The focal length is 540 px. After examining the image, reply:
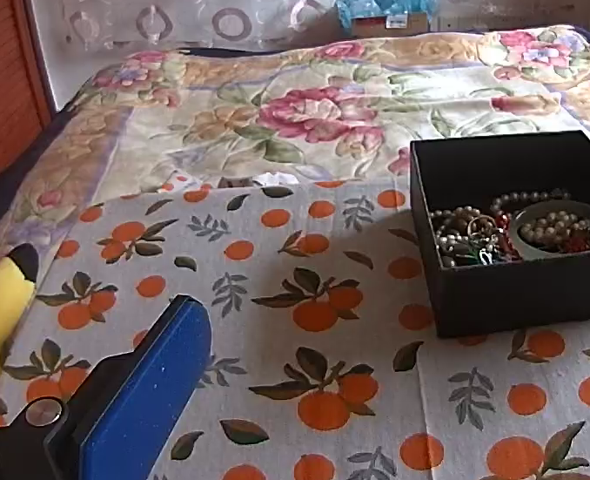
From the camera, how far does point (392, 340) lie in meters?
0.301

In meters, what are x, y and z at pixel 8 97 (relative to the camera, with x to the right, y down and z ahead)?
(-0.683, -0.286, 1.088)

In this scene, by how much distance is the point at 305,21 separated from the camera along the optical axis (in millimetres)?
2044

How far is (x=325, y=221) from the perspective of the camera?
15.37 inches

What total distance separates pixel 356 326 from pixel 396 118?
0.860 m

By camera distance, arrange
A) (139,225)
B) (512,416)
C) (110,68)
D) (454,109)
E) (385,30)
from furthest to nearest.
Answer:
(385,30) > (110,68) > (454,109) > (139,225) > (512,416)

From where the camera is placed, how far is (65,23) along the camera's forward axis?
2.021 m

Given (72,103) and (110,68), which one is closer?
(72,103)

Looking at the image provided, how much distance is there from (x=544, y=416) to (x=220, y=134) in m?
0.988

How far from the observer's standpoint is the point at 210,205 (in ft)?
1.385

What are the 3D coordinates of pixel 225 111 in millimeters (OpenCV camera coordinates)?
(-169, -294, 1232)

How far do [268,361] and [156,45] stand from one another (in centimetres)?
207.0

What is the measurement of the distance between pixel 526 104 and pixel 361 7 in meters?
1.064

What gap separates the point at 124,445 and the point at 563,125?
1118mm

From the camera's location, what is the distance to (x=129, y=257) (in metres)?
0.387

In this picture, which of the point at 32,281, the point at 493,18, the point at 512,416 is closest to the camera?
the point at 512,416

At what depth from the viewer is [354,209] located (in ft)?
1.302

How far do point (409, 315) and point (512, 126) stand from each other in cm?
83.6

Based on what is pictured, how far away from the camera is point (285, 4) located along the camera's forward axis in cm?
200.1

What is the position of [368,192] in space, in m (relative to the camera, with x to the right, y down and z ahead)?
(0.056, -0.036, 0.407)

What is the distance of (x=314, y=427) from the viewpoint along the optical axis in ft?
0.875

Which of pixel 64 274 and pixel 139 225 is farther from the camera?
pixel 139 225
